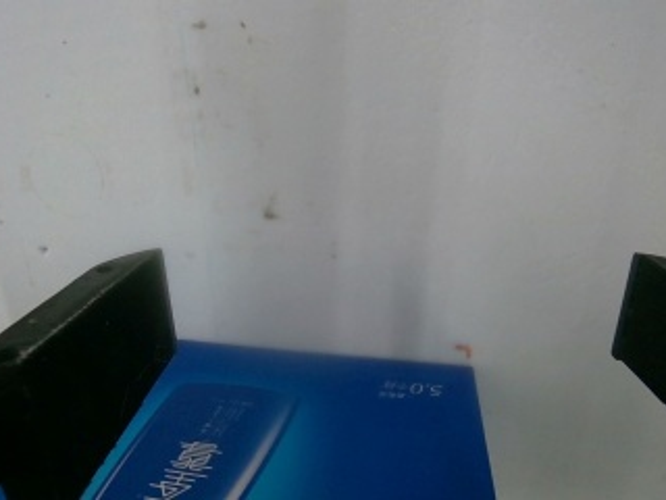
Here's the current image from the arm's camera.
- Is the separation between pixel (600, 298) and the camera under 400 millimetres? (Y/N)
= Y.
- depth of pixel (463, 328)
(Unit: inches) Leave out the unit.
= 10.1
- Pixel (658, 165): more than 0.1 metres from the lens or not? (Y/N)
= Y.
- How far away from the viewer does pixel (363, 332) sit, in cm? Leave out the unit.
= 26.8
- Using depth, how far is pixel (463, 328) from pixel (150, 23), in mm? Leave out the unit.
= 235
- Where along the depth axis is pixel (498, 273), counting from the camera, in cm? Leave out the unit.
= 24.2
